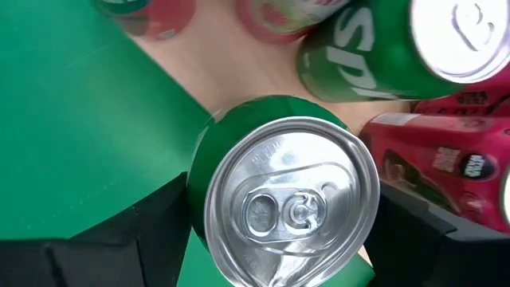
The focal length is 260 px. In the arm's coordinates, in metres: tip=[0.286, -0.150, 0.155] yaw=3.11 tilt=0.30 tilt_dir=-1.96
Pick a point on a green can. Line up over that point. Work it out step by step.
Green can: at (291, 198)
Going straight down, the gripper lands at: (278, 185)
Gap right in the image: about -0.003 m
Gap up in the image: about 0.005 m, ignoring height (the point only appears below the landing spot because of the viewpoint)
Image right, in the arm's axes = (cos(yaw), sin(yaw)) = (cos(3.11), sin(3.11)) = (-1.000, 0.032)
Image up, in the arm's axes = (-sin(yaw), cos(yaw)) = (-0.032, -1.000)
Move = gap right * image right + gap up * image up = -0.003 * (-1.000, 0.032) + 0.005 * (-0.032, -1.000) = (0.003, -0.005) m
Goal = tip + move = (0.286, -0.150) + (0.003, -0.005) = (0.289, -0.155) m
Length of the move = sqrt(0.003^2 + (-0.005)^2) = 0.006 m
Lined up before moving (within 0.02 m)? 0.006 < 0.02, so yes
